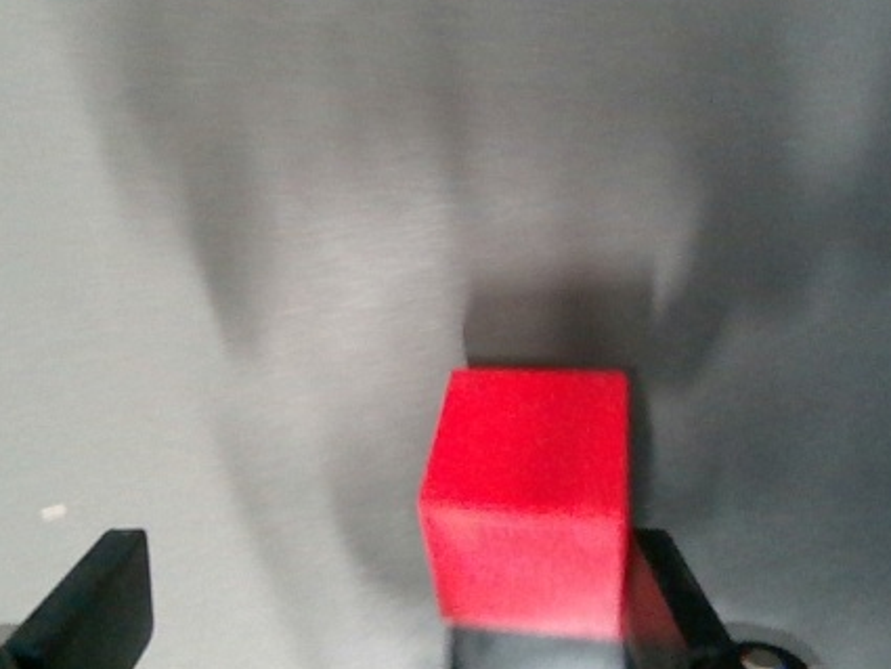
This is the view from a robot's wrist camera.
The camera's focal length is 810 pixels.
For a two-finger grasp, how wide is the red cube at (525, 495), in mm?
around 34 mm

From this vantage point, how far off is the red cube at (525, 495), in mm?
around 133 mm

